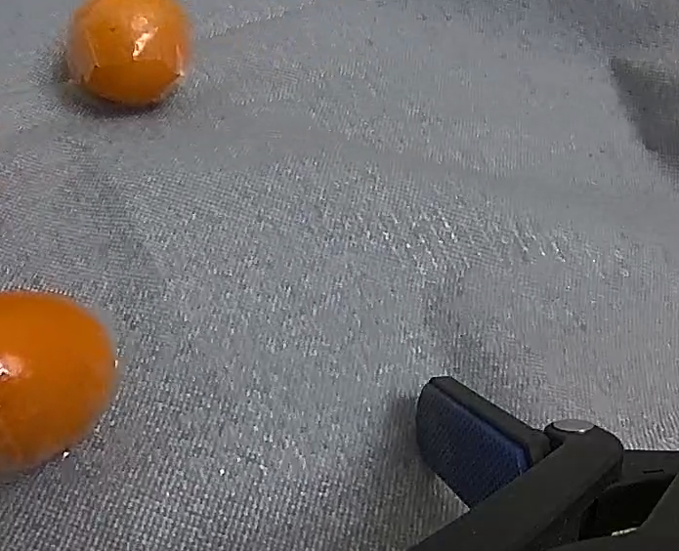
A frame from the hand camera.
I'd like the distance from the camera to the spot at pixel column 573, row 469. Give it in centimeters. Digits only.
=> 8.6
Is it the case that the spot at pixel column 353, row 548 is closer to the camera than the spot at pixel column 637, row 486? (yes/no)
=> no
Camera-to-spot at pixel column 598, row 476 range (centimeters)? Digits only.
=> 8.5
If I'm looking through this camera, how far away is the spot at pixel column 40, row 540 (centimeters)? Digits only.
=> 12.3
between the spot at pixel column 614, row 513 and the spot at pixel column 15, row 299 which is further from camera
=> spot at pixel column 15, row 299
